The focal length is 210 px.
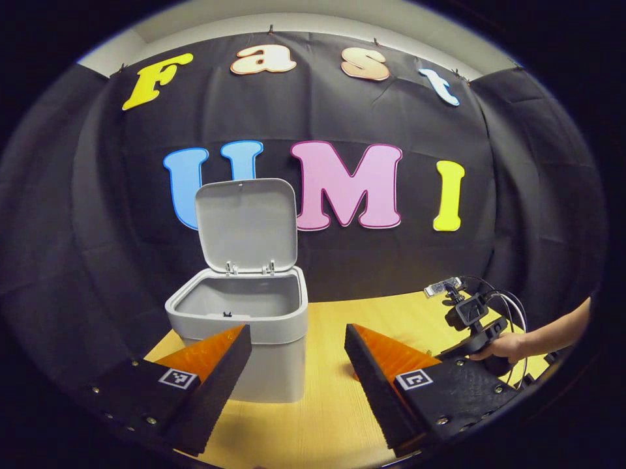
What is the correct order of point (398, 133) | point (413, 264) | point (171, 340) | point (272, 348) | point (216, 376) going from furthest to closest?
1. point (413, 264)
2. point (398, 133)
3. point (171, 340)
4. point (272, 348)
5. point (216, 376)

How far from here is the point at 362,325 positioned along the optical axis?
606mm

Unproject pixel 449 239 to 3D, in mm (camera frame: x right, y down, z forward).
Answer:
(547, 17, 705)

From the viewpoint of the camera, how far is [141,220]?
22.72 inches

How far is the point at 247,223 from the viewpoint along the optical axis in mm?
378

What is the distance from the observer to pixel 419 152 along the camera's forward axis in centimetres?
60.0

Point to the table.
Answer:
(330, 403)

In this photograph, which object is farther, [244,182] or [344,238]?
[344,238]

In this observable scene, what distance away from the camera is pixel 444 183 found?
636 mm

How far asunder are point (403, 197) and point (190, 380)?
0.724 metres

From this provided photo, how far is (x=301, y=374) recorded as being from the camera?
278 mm

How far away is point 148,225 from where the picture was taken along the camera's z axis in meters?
0.586

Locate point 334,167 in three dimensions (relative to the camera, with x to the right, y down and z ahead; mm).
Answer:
(69, -234, 605)

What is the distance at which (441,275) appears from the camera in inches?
29.92

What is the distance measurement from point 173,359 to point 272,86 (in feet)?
2.514

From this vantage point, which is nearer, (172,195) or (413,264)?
(172,195)

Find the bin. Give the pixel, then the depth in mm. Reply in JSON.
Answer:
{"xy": [276, 358], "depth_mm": 239}

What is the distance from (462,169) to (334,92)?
0.565 m

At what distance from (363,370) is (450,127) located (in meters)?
0.887
